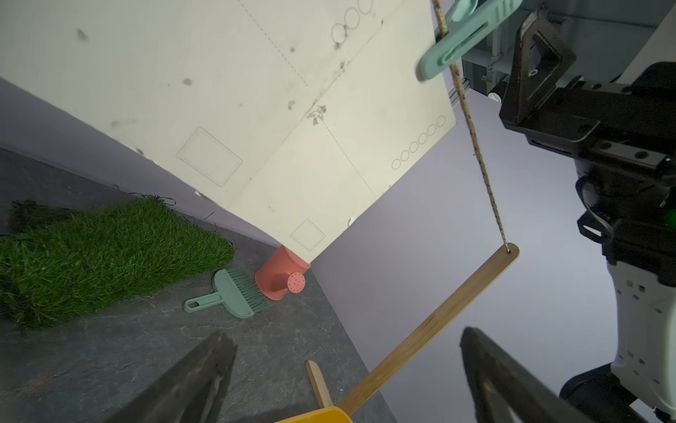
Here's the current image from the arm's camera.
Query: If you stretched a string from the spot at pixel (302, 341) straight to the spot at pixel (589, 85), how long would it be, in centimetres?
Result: about 63.1 centimetres
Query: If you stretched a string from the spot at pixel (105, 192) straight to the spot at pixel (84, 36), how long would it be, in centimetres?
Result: about 53.2 centimetres
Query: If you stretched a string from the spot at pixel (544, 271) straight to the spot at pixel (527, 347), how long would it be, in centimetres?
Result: about 19.1 centimetres
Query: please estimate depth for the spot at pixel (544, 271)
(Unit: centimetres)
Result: about 64.8 centimetres
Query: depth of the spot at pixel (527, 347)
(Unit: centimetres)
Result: about 61.9 centimetres
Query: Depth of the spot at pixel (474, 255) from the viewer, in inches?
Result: about 29.0 inches
